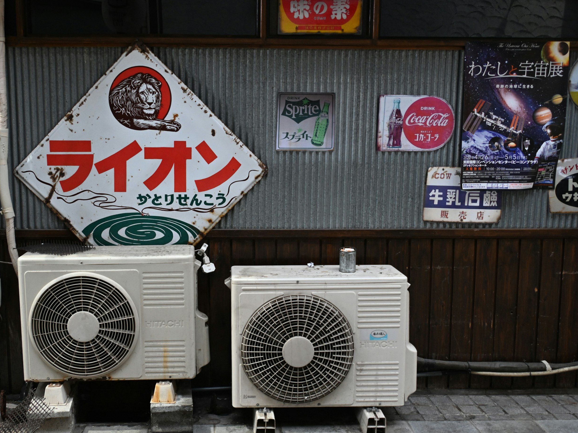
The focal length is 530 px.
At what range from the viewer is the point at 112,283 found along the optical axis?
14.3ft

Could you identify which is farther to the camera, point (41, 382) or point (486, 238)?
point (486, 238)

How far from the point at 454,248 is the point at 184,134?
9.60 ft

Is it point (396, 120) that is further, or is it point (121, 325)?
point (396, 120)

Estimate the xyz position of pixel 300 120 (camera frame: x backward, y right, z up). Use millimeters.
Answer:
(-5179, 99, 937)

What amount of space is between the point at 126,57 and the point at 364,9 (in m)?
2.33

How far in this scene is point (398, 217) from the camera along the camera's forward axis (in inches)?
212

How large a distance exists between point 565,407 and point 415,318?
1617mm

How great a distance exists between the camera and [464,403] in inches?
213

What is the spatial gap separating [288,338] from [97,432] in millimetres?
1859

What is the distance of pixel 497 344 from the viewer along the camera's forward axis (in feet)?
18.6

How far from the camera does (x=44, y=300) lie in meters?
4.32

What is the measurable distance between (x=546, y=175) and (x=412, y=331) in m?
2.04

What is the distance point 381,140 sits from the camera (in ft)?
17.3

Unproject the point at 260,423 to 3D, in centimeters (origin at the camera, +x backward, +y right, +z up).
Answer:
(-455, -25, -178)

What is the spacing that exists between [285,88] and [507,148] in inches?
89.1

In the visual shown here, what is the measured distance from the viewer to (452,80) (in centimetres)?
531

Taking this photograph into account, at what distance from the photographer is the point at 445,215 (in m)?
5.44

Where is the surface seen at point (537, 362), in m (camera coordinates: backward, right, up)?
(-5.74, 2.55, -1.50)

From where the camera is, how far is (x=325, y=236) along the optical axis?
209 inches
